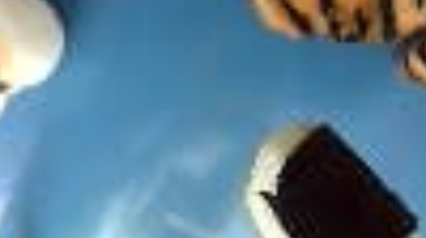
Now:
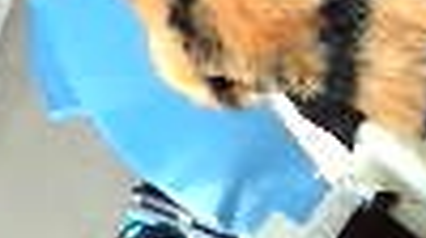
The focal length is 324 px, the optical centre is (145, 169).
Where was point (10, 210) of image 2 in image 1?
out of view
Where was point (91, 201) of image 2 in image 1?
hidden
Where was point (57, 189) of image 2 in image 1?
hidden
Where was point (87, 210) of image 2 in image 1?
out of view
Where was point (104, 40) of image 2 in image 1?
out of view
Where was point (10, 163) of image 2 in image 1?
out of view
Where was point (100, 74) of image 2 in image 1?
out of view
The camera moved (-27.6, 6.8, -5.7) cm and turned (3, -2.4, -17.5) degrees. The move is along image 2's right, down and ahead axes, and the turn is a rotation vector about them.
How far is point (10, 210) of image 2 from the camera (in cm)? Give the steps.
In image 1: out of view, so can't triangulate
Estimated depth ≈ 252.2 cm
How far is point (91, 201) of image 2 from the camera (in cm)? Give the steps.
In image 1: hidden, so can't triangulate
Estimated depth ≈ 184.3 cm
